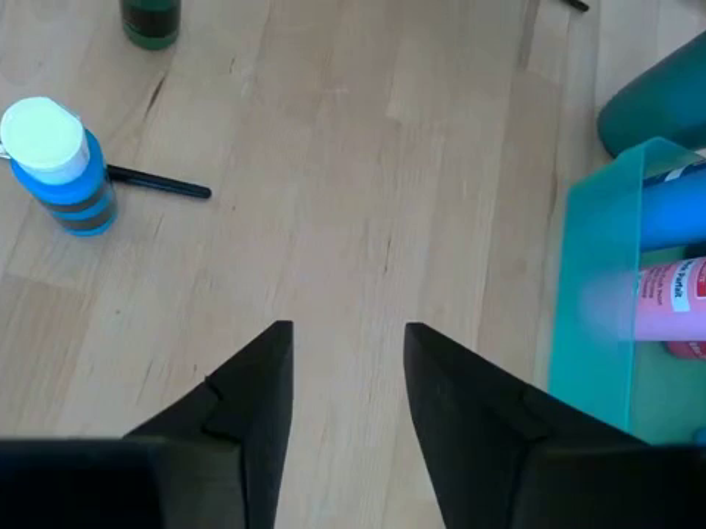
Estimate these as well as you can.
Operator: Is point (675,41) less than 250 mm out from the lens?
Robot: Nope
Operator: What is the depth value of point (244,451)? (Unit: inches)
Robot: 2.2
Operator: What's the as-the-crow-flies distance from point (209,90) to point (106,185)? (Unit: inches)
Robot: 4.1
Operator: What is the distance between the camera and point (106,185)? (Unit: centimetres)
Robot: 21.2
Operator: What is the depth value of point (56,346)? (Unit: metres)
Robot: 0.233
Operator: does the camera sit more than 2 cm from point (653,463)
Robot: Yep
